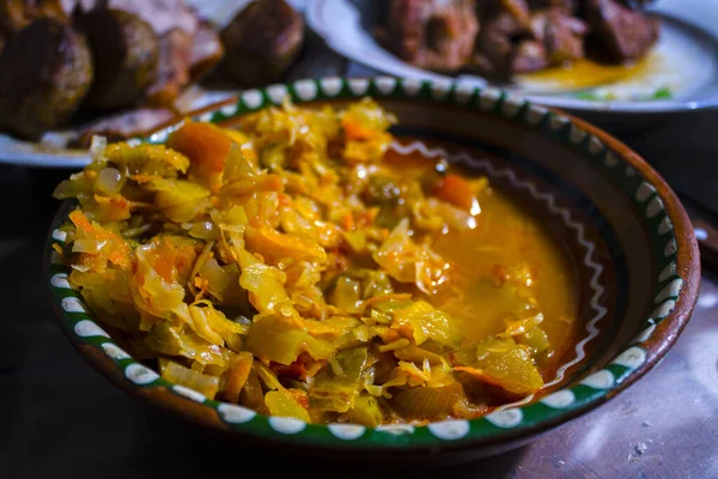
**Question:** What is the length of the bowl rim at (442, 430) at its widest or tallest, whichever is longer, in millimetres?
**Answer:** It's 191 millimetres long.

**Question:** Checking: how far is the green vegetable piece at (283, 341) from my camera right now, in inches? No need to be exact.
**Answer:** Approximately 13 inches.

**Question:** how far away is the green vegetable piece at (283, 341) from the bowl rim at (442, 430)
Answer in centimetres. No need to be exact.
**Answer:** About 7 centimetres.

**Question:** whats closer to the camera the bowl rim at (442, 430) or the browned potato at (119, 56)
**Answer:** The nearer one is the bowl rim.

